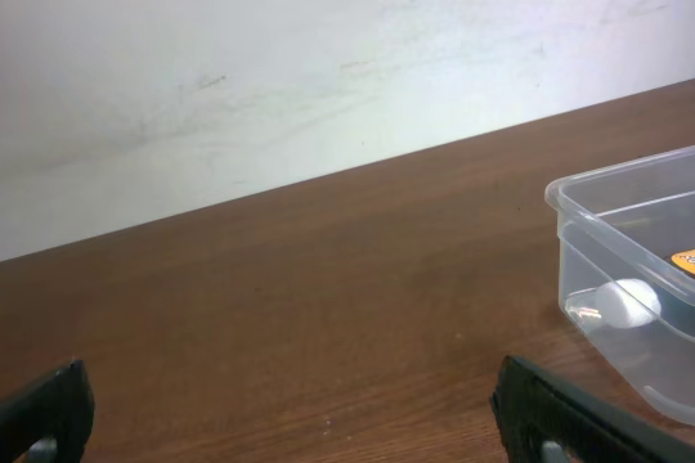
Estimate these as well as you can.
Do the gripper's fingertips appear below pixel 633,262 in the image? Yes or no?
Yes
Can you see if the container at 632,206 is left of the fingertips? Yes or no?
No
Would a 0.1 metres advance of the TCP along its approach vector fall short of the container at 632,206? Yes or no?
Yes
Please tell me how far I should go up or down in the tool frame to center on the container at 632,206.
Down: 0.036 metres
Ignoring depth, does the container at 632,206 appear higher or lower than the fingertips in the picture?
Higher
